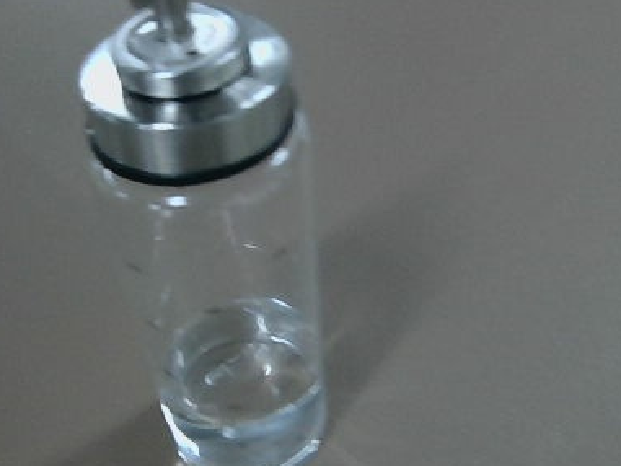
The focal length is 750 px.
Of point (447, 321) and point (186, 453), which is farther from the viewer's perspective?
point (447, 321)

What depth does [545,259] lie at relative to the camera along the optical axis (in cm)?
34.6

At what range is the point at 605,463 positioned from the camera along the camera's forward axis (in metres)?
0.28

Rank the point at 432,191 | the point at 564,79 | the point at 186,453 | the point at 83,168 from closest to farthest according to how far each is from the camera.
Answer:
1. the point at 186,453
2. the point at 432,191
3. the point at 83,168
4. the point at 564,79

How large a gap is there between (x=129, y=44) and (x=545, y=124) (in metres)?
0.29

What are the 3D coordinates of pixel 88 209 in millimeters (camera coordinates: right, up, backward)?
(-114, 12, -384)

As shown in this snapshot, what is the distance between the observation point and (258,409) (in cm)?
25.1

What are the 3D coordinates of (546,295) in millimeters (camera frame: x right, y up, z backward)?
(102, -27, -333)

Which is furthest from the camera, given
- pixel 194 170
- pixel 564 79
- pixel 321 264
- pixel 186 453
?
pixel 564 79

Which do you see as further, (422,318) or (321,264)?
(321,264)

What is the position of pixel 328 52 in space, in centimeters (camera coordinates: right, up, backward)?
(1.1, 11.1, -46.7)

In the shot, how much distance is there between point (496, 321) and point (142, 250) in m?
0.18

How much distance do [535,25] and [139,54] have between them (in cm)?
36.1

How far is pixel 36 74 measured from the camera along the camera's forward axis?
0.47 m

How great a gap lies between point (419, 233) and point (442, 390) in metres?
0.09

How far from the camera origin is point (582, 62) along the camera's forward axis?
445mm

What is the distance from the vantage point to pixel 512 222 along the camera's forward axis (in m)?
0.36

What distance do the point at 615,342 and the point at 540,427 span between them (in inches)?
2.08

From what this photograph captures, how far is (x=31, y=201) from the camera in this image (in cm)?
39.1

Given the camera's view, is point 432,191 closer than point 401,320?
No

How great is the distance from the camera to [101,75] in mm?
181

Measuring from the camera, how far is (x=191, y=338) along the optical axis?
0.725 feet

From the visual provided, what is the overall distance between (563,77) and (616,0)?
0.299 ft
